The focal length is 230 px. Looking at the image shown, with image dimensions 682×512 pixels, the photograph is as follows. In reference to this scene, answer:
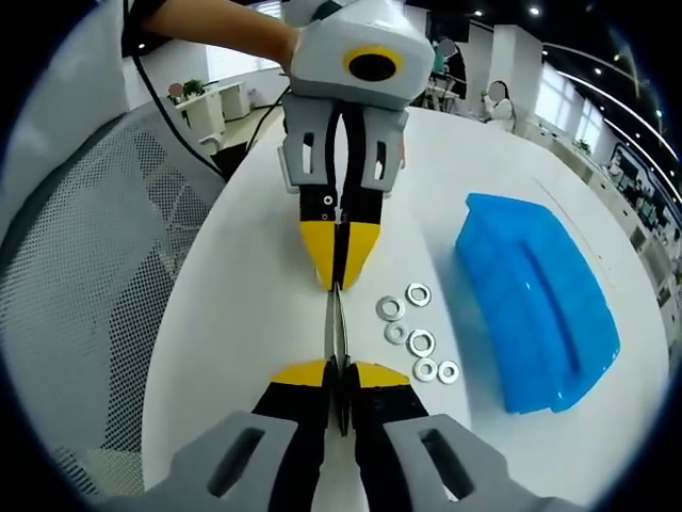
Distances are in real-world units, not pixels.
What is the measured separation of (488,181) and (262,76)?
14.410ft

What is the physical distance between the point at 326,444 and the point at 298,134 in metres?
0.18

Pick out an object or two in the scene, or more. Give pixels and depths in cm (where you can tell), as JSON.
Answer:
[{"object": "tweezers", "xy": [334, 321], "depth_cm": 14.1}, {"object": "washers", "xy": [416, 332], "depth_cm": 13.5}, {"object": "container", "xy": [544, 309]}]

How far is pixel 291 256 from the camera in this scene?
0.575 feet

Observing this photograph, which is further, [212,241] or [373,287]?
[212,241]

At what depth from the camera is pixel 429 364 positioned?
4.77 inches

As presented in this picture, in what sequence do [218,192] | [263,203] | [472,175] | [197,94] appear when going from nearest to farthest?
[263,203] → [218,192] → [472,175] → [197,94]

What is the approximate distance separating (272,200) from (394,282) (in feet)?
0.50

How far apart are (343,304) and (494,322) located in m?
0.11

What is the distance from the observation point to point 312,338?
13.3cm

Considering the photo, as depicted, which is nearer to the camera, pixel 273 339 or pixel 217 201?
pixel 273 339

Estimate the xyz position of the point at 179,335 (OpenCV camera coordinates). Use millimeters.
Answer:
(-117, 53, 125)

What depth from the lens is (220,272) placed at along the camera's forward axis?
163mm

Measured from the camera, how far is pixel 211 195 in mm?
239

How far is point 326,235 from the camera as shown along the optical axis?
134 millimetres

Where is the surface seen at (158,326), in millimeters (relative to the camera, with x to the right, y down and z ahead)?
(-181, 64, 160)

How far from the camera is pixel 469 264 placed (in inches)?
6.31

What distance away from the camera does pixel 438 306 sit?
0.15m
